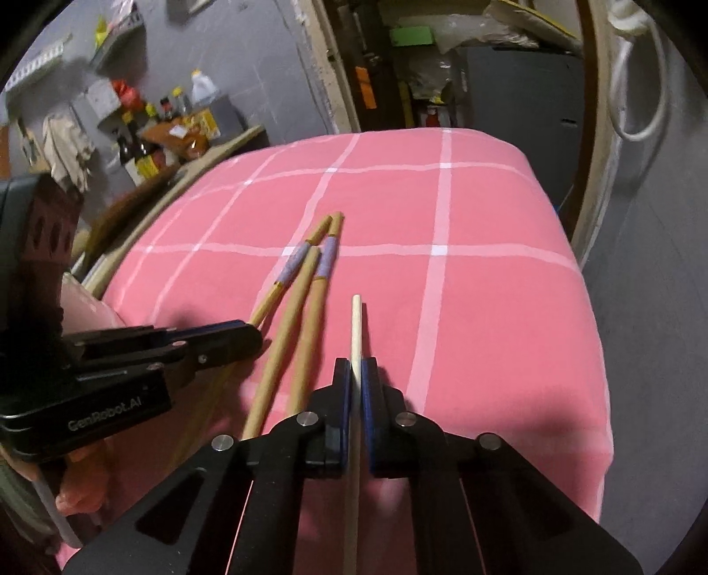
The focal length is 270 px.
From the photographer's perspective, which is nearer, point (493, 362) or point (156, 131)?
point (493, 362)

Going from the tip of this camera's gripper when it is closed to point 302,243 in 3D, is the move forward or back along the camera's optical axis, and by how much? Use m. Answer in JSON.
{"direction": "forward", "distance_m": 0.057}

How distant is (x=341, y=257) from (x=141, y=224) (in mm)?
465

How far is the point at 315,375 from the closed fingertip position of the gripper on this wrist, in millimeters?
19

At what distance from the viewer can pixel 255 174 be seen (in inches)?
11.42

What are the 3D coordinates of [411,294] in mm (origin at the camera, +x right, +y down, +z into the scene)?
(32, 0, 143)

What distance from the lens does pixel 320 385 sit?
0.127m

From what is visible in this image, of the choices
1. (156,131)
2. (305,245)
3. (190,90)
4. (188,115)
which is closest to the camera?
(305,245)

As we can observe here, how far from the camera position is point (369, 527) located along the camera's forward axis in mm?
80

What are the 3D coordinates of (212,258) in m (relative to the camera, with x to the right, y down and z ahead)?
(-0.120, -0.032, 0.213)

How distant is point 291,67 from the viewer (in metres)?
0.488

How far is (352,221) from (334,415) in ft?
0.471

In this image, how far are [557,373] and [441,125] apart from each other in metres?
1.638

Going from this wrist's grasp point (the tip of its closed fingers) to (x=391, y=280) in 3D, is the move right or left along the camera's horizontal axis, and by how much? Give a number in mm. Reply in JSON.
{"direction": "right", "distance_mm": 22}

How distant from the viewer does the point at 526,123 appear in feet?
2.205

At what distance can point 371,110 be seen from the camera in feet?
3.403

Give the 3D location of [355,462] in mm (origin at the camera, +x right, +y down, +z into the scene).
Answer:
(2, 69, 97)

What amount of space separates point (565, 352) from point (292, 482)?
0.128 m

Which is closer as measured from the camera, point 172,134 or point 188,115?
point 172,134

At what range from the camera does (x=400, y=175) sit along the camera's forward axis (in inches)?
8.36

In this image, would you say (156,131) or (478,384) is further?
(156,131)

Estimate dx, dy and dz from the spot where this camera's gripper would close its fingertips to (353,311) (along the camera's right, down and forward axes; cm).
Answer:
(0.0, -2.8, 1.2)

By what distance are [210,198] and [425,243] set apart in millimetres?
274

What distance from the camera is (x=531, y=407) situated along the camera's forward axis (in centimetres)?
9.2

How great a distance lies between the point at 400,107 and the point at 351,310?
57.60 inches

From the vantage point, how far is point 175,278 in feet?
0.692

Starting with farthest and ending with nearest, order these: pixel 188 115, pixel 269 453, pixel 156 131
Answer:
1. pixel 188 115
2. pixel 156 131
3. pixel 269 453
